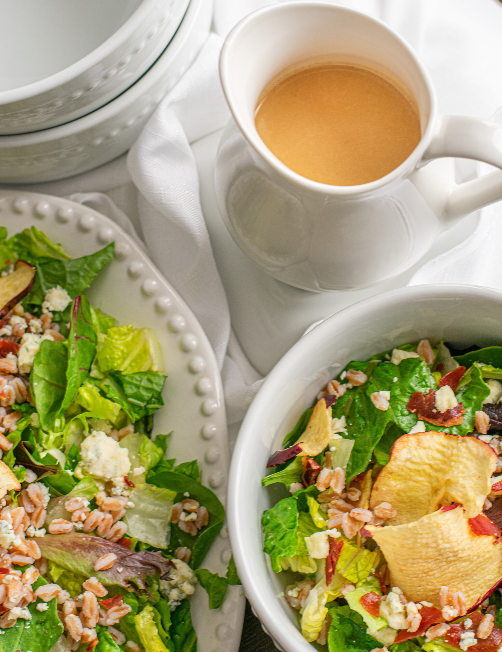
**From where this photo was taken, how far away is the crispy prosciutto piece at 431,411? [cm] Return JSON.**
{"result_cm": 40.1}

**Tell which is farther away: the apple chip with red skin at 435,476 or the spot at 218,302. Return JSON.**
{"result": "spot at 218,302"}

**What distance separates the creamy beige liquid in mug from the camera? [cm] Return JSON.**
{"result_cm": 40.2}

